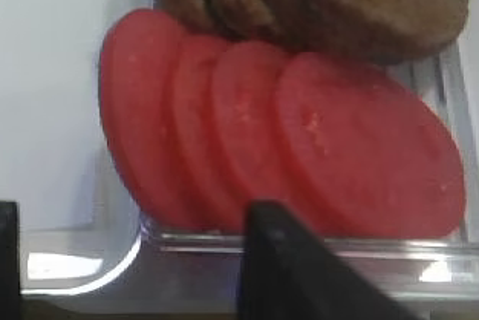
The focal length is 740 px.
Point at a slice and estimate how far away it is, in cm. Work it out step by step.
Position in the image: (378, 160)
Opposite edges: (286, 68), (450, 232)
Size in pixels = sqrt((450 - 286)^2 + (232 - 68)^2) = 232 px
True size: about 8.2 cm
Distance = focal length * true size / size in pixels = 740 * 8.2 / 232 = 26.2 cm
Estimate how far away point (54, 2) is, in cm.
37.1
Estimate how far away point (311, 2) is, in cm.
28.3
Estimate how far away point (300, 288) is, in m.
0.088
